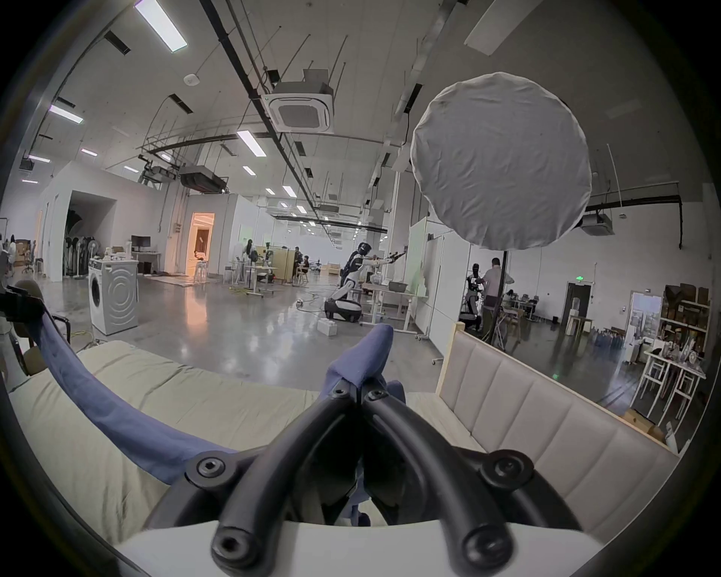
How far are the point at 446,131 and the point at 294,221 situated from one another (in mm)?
6765

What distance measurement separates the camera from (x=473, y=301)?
14.672 ft

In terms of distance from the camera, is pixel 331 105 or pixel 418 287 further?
pixel 418 287

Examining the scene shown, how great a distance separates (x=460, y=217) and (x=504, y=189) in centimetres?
26.2

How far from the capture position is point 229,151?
5161mm

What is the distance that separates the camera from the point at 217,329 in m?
2.498

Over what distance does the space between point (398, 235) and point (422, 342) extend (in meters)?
3.339

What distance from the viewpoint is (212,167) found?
5076mm

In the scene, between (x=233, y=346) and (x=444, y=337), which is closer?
(x=233, y=346)

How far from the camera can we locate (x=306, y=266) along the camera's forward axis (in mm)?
6572

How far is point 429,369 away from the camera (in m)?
2.283

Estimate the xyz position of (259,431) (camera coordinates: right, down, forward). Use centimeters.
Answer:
(-34.3, 48.1, 56.2)

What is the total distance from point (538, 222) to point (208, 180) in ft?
24.807

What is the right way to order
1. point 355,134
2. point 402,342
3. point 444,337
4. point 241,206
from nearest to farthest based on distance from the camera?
1. point 444,337
2. point 402,342
3. point 355,134
4. point 241,206

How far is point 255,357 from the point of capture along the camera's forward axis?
6.532ft

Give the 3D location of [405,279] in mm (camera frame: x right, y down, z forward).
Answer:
(910, -188, 4257)

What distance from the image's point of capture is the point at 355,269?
3913 mm

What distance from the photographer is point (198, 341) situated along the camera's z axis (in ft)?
6.555

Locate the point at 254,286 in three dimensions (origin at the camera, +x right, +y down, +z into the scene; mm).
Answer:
(-2745, -75, 5092)

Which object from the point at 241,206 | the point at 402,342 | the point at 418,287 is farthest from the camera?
the point at 241,206

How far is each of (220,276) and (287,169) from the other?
13.563 feet

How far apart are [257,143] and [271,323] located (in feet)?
11.835

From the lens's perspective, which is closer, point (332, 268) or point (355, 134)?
point (355, 134)
